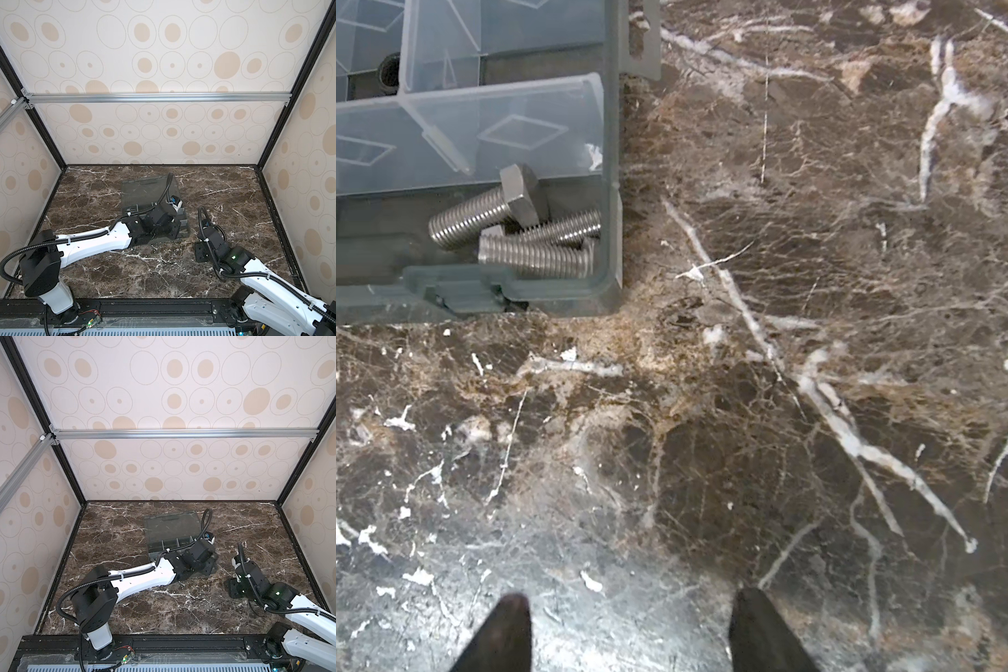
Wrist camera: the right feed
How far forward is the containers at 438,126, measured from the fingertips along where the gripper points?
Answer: 133 mm
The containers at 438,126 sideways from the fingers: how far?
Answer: left 72 mm
